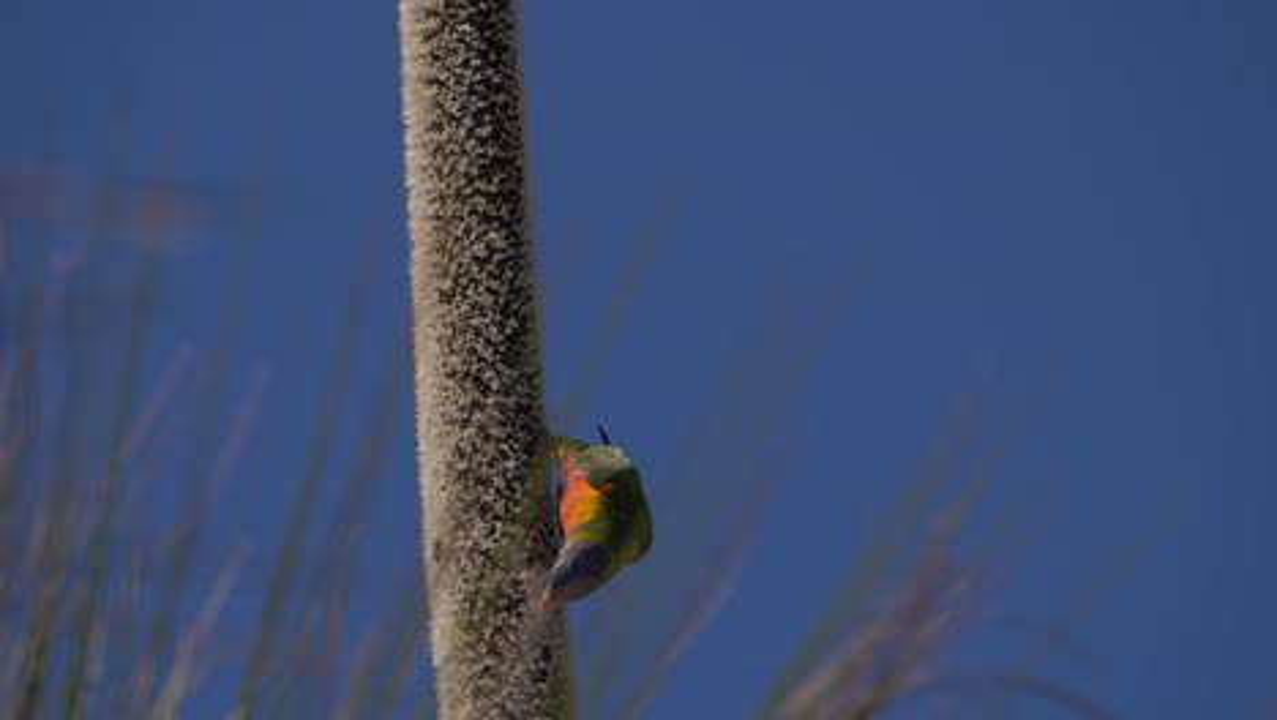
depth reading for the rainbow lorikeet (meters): 2.22
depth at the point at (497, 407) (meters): 2.25
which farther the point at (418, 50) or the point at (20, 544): point at (418, 50)
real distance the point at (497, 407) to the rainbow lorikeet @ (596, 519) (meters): 0.12
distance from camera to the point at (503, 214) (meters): 2.28
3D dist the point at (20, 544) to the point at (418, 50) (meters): 0.54
